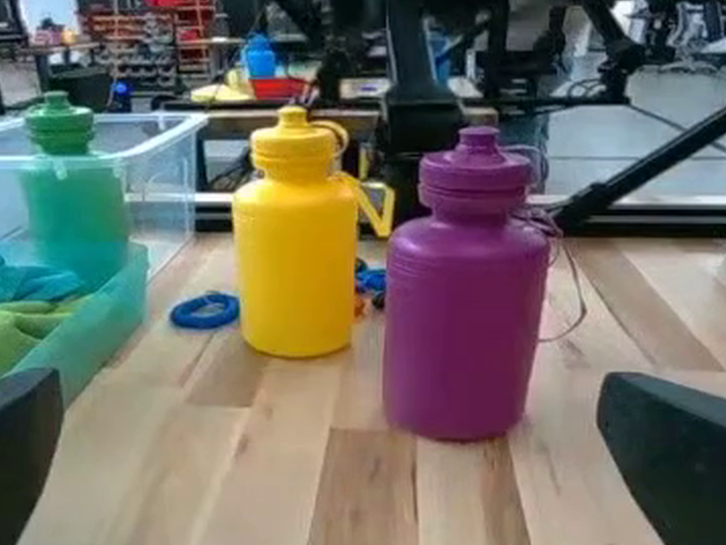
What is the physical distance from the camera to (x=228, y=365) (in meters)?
0.488

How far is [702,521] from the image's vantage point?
89 millimetres

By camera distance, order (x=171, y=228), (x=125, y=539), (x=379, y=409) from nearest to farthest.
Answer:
(x=125, y=539) < (x=379, y=409) < (x=171, y=228)

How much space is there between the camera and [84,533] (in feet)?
1.055

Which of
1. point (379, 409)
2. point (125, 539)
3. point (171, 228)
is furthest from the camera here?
point (171, 228)

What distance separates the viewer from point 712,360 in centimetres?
52.7

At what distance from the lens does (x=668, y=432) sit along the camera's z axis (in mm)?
94

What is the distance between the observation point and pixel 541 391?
1.550 feet

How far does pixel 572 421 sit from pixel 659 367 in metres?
0.114

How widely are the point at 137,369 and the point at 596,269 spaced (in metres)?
0.460

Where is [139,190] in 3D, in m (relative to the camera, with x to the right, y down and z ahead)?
(-0.210, -0.078, 0.598)

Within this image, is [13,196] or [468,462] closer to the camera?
[468,462]

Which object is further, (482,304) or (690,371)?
(690,371)

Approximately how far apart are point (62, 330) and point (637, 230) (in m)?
0.645

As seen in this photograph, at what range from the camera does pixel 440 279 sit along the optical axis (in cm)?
36.8

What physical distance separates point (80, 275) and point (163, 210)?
130 mm

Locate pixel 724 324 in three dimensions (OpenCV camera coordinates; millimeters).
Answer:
(292, 43, 585)

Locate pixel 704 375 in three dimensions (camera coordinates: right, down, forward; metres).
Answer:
(0.241, 0.074, 0.508)

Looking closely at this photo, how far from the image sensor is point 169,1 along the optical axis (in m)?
3.468

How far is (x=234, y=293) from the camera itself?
0.612 metres

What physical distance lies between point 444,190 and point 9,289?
0.323 metres

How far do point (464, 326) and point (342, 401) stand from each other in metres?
0.115
